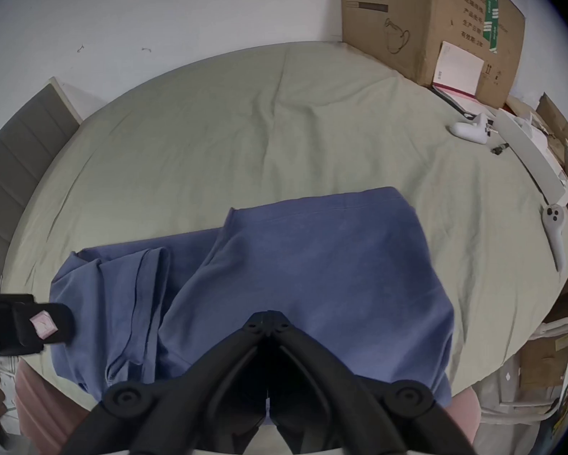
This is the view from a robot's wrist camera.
**Question:** The surface at (231, 286) — depth in m? Just the number.
**Answer:** 0.157

**Question:** Figure out whether the surface at (318, 105) or the surface at (419, 308) is nearer the camera.
**Answer:** surface at (419, 308)

**Question:** The surface at (224, 358) — depth in m? Just the number.
**Answer:** 0.062

**Question:** What's the camera depth reading for the surface at (392, 369) in m? Just the number.
**Answer:** 0.117

**Question:** Is distance camera to the surface at (396, 259) smaller than 0.07 m? Reply YES or NO.
**Answer:** NO

